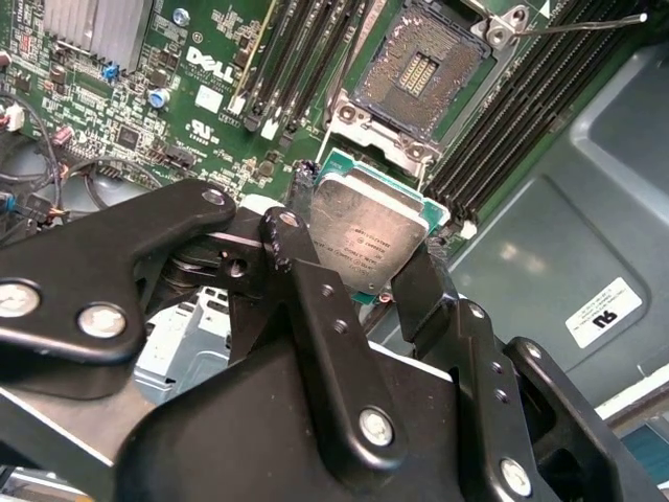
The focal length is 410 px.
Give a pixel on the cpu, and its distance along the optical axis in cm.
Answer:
(367, 234), 14.9 cm

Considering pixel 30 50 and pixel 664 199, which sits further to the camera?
pixel 30 50

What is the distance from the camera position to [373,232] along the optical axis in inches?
5.83

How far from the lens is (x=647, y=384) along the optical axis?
134mm

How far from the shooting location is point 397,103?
0.746ft

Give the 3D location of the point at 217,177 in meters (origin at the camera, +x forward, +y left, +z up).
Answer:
(0.261, 0.073, 0.045)

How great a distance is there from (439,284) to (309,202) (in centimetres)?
5.1

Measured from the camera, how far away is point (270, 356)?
7.7 centimetres

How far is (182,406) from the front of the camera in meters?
0.061

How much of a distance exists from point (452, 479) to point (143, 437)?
5.1cm

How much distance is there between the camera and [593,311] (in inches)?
6.81

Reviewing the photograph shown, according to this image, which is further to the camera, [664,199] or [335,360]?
[664,199]

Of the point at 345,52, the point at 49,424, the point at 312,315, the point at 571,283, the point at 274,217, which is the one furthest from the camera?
the point at 345,52

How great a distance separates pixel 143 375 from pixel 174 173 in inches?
5.00

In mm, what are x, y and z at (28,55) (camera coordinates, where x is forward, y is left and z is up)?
(223, 166, 105)

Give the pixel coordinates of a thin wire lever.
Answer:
(584, 24)

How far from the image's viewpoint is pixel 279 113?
9.00 inches

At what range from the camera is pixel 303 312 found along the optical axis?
8.2cm

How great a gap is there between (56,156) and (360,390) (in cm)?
26.2
